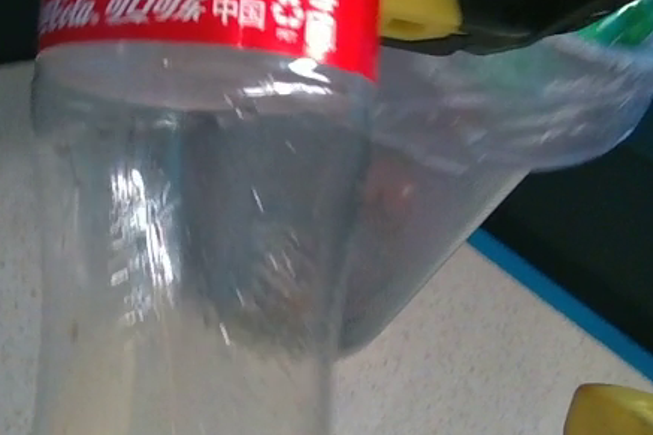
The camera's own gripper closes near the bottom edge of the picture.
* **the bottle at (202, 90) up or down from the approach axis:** up
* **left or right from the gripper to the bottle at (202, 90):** left
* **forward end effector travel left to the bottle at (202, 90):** 0.6 in
